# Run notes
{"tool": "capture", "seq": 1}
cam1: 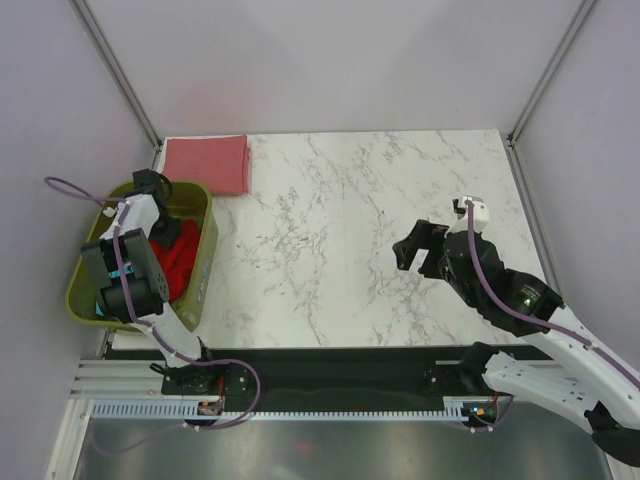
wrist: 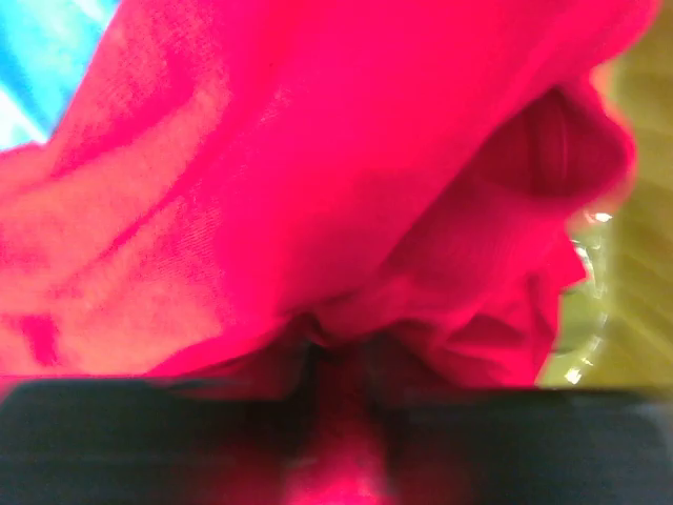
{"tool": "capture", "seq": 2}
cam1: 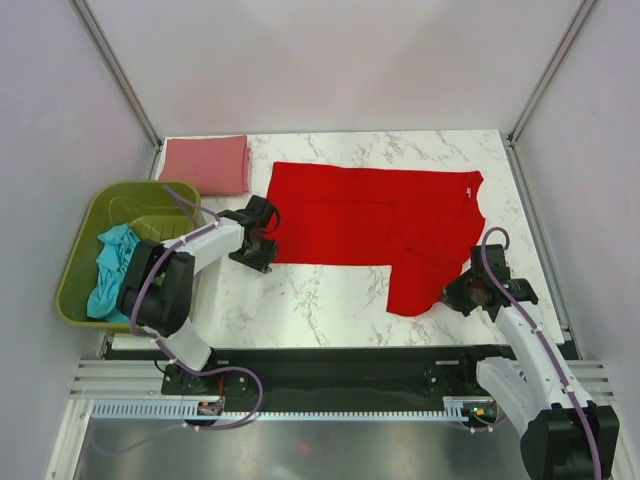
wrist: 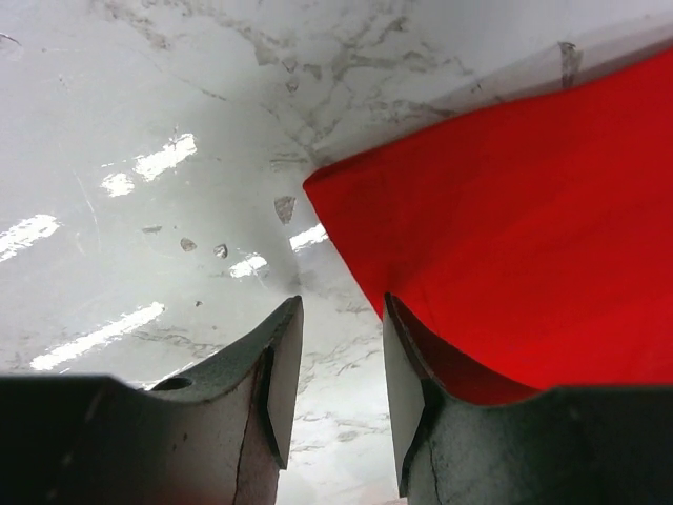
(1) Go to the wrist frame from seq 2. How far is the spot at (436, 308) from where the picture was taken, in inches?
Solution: 6.9
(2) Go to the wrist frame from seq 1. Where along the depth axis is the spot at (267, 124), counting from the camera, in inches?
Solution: 3.8
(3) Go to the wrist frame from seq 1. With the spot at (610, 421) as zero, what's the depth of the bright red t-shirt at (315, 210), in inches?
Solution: 2.8
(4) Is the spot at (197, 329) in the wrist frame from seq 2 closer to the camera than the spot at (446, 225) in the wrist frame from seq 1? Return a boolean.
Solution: False
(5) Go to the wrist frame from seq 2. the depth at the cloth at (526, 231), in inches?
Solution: 6.0
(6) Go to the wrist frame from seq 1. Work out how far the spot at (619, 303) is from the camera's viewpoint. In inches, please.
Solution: 6.5
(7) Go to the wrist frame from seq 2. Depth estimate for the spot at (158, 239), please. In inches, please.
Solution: 5.1
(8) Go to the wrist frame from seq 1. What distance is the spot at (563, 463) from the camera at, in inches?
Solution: 1.2
